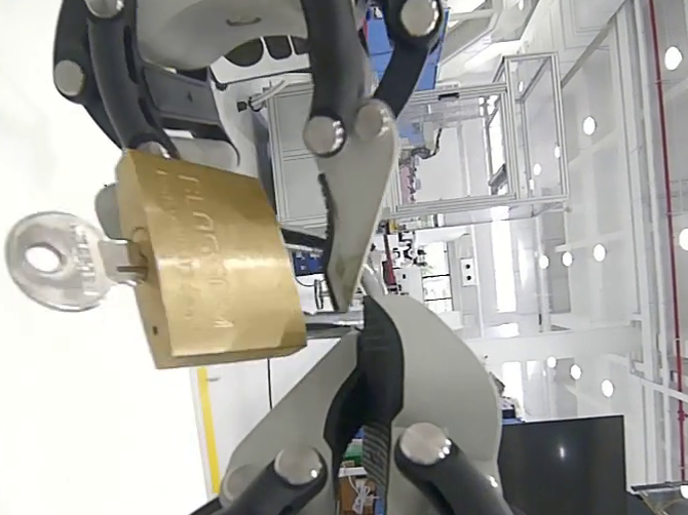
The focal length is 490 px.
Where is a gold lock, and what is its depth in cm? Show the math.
Position in the image: (216, 298)
Opposite edges: (168, 158), (237, 360)
Size in pixels = √((237 − 168)² + (360 − 158)²) = 213 px
Real size ≈ 5.2 cm
Depth = focal length × real size / size in pixels = 490 × 5.2 / 213 = 12.0 cm
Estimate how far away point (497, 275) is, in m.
6.625
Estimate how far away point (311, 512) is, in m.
0.083
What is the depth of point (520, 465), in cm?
216.8
